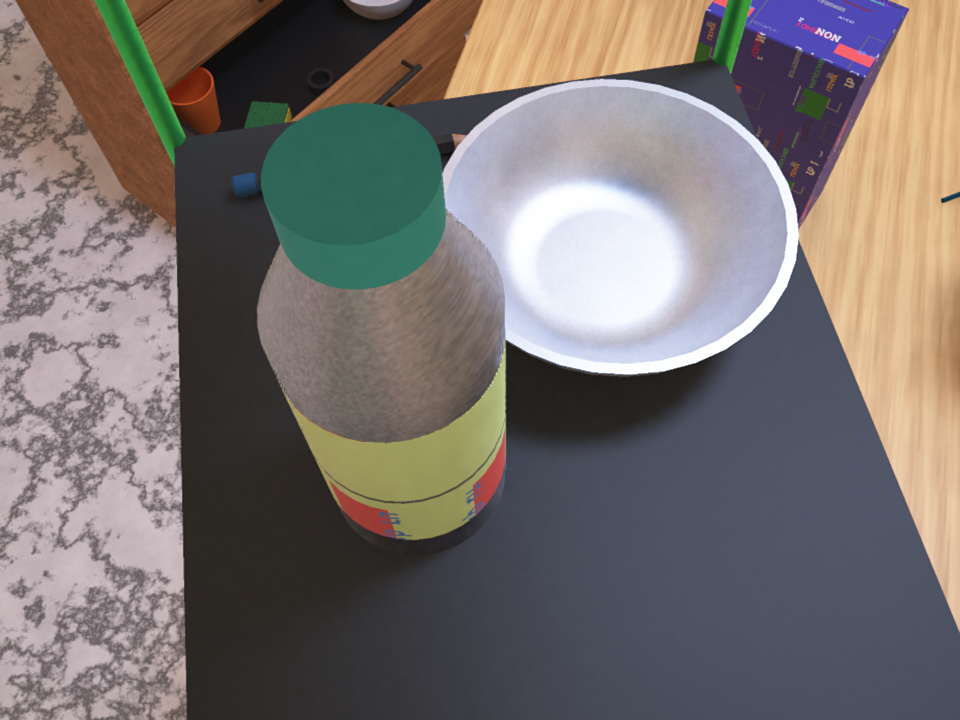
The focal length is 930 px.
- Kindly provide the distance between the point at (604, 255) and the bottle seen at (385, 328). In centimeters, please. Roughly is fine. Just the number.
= 15
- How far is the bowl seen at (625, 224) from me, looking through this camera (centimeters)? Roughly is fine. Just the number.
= 31
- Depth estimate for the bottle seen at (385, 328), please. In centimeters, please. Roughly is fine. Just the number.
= 17
